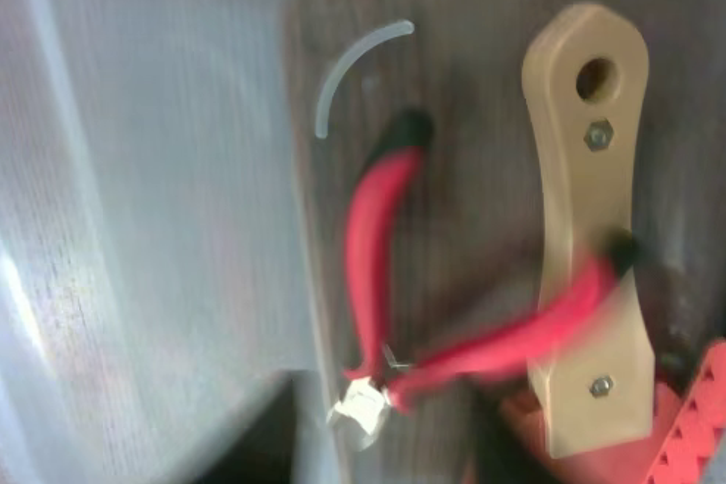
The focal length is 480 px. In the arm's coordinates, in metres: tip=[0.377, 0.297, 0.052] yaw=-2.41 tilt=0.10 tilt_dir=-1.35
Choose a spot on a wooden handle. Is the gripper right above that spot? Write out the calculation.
Wooden handle: at (584, 222)
Spot straight below the gripper: (372, 274)
Offset right in the image ≈ 0.051 m
Offset up in the image ≈ 0.025 m
Image right, in the arm's axes = (cos(yaw), sin(yaw)) = (cos(-2.41), sin(-2.41)) = (-0.744, -0.668)
Image up, in the arm's axes = (-sin(yaw), cos(yaw)) = (0.668, -0.744)
Move = offset right · image right + offset up · image up = 0.051 · (-0.744, -0.668) + 0.025 · (0.668, -0.744) = (-0.021, -0.053) m
Goal = tip + move = (0.377, 0.297) + (-0.021, -0.053) = (0.356, 0.244) m
Distance to move = √((-0.021)² + (-0.053)²) = 0.057 m
Lined up (within 0.02 m)? 0.057 ≥ 0.02, so no
